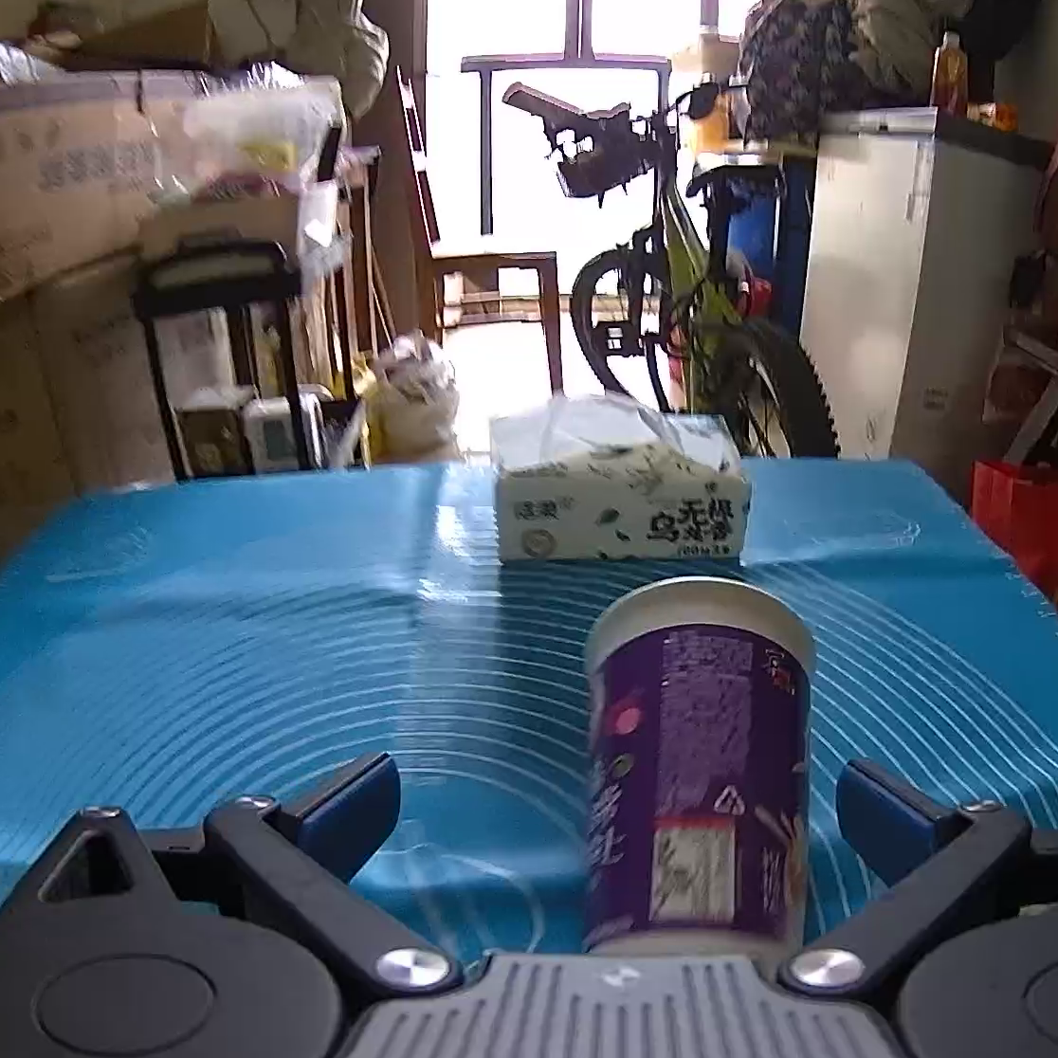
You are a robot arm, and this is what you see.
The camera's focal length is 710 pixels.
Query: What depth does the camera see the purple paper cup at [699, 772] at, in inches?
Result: 6.8
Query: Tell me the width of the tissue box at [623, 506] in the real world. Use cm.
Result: 8.5
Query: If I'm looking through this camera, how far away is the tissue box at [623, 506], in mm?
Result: 348
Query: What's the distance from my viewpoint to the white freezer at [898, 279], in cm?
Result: 116.8
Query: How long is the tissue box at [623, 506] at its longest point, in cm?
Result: 12.4
